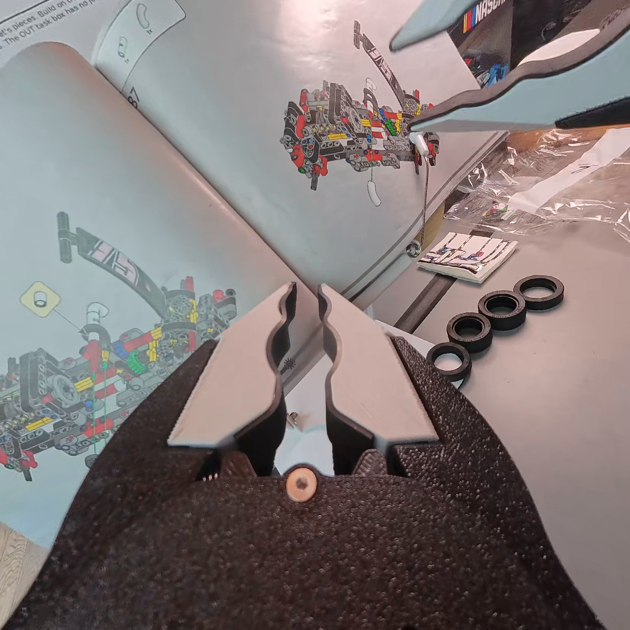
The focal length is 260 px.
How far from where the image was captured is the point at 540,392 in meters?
0.238

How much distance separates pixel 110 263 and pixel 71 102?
7.8 cm

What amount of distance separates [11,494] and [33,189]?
0.156 metres

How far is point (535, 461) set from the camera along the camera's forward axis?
0.684 feet

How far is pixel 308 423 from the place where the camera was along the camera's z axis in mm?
319

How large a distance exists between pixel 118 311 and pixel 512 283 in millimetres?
394

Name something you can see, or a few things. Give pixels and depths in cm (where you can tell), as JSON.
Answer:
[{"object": "sticker sheet", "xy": [467, 255], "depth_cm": 37.6}, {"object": "open instruction booklet", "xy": [211, 143], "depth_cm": 14.6}, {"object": "wire page holder", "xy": [426, 191]}]

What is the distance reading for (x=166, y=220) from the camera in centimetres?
14.1

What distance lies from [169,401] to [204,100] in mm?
157

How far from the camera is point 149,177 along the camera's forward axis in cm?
14.0

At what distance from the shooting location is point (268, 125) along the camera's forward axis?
154 mm

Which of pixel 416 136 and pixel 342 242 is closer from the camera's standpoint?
pixel 342 242

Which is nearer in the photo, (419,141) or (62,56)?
(62,56)

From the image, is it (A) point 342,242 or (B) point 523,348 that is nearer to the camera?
(A) point 342,242

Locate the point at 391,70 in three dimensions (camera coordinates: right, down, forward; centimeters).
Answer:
(5.7, -18.2, 19.7)

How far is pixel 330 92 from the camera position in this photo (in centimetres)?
17.3

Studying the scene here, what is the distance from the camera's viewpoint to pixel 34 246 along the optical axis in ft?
0.431

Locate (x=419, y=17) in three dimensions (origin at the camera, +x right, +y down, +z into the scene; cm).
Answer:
(4.4, -12.6, 11.2)
